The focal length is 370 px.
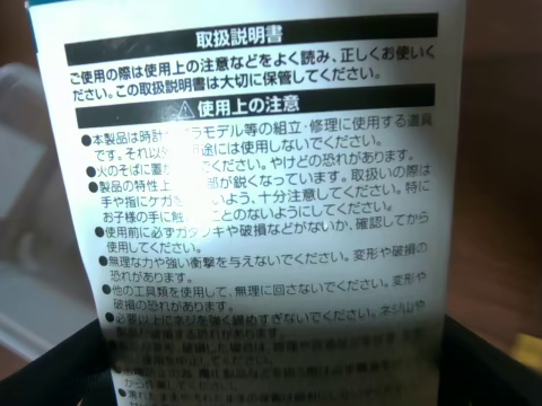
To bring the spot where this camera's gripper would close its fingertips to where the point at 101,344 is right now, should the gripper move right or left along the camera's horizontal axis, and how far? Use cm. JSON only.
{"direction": "left", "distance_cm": 3.5}

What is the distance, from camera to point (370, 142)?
6.3 cm

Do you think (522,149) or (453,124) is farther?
(522,149)

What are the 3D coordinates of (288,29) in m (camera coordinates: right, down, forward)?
(0.003, -0.029, 0.060)

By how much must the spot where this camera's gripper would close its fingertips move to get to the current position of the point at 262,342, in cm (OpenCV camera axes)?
(-0.1, -0.7, -2.4)

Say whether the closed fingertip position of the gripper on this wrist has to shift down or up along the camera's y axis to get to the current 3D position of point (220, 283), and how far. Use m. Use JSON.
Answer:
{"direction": "up", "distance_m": 0.019}

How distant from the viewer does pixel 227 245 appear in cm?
6.8

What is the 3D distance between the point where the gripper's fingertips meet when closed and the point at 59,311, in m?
0.33

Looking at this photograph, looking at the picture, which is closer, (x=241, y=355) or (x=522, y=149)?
(x=241, y=355)

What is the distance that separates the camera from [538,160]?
314 mm

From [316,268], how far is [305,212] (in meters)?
0.01

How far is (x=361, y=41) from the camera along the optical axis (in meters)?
0.06

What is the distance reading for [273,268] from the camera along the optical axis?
68mm

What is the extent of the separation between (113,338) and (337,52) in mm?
69

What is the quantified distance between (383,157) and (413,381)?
0.04 m

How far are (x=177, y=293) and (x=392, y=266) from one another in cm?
4.1

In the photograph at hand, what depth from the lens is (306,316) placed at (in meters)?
0.07

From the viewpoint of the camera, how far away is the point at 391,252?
0.07m

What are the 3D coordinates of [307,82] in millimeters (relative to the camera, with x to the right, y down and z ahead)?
(6, -20, 62)

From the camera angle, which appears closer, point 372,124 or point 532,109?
point 372,124

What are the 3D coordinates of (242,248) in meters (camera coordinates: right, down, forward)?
(-0.005, 0.008, 0.068)

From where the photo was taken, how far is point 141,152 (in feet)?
0.21

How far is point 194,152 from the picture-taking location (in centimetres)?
6.5

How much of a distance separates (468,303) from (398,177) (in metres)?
0.28

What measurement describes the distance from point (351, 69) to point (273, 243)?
3.3 centimetres
